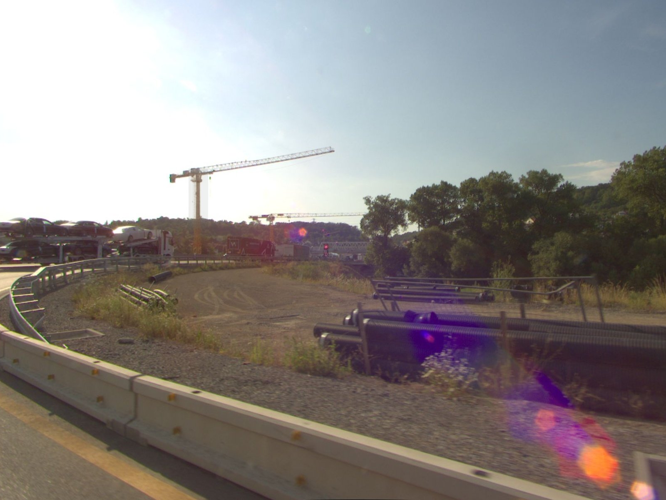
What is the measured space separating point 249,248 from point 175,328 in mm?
64930

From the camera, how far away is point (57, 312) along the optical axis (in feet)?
40.8

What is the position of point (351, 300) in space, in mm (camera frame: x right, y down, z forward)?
(1059, 2738, 23068)

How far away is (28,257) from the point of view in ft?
110

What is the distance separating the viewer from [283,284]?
99.4 feet

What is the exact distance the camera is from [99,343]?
7.85 metres

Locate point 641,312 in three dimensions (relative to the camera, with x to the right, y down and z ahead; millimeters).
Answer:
(10287, 2000, 13033)

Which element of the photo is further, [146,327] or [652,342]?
[146,327]

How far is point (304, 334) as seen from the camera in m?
11.4

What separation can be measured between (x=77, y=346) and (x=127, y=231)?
135ft

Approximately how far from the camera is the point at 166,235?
166 ft

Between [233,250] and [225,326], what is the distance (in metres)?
58.9

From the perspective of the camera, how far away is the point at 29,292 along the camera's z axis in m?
12.8

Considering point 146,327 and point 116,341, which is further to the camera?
point 146,327

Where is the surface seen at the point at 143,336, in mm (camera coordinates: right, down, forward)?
(-4105, 1809, 9100)

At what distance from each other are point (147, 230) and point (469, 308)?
40961 mm

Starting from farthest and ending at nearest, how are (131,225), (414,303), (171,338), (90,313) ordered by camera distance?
(131,225), (414,303), (90,313), (171,338)

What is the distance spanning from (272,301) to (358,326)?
14599 mm

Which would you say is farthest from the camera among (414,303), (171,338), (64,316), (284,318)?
(414,303)

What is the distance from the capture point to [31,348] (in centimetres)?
549

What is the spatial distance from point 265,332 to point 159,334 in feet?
11.0

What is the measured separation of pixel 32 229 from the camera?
33843 millimetres

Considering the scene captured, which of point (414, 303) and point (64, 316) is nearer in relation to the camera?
point (64, 316)
